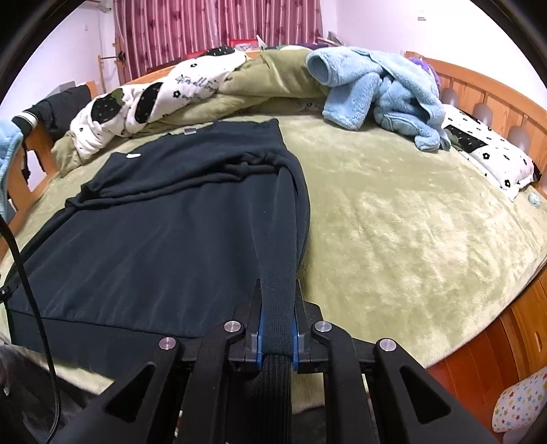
the surface at (212,368) vs the surface at (311,333) farther:
the surface at (311,333)
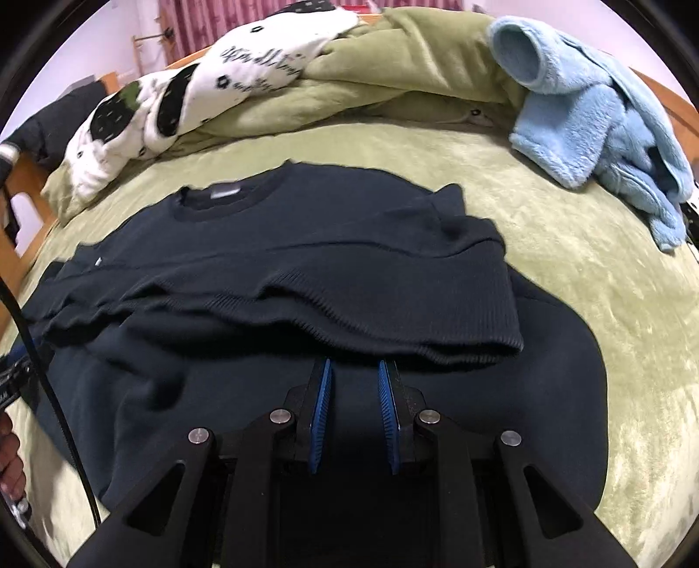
the surface at (384,199) vs the surface at (189,174) farther:
the surface at (189,174)
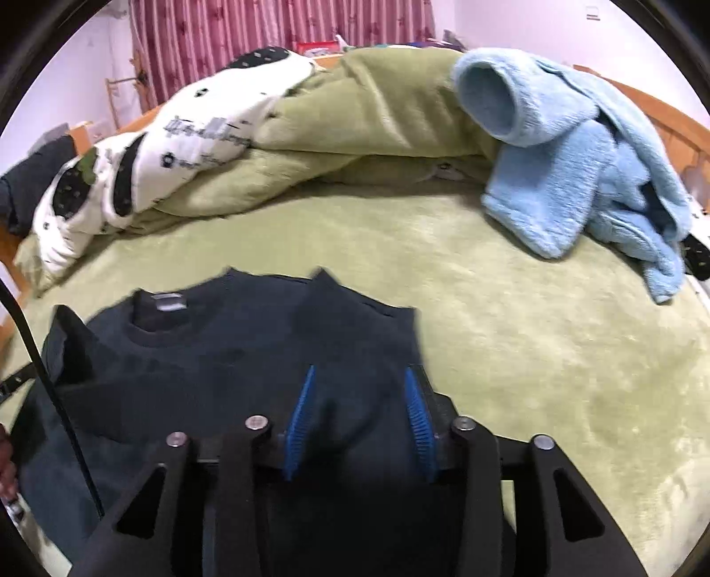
the surface at (291,260) vs the surface at (185,203) farther:
the surface at (185,203)
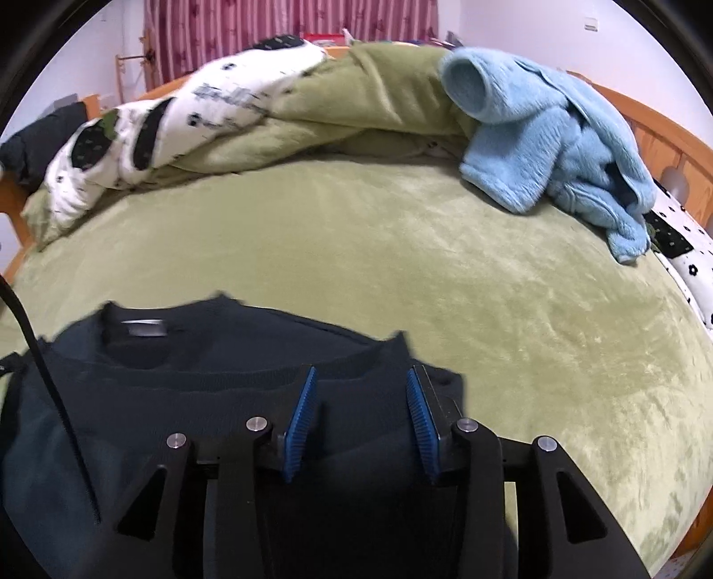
the surface at (547,421) vs the surface at (355,130) farther:
the surface at (355,130)
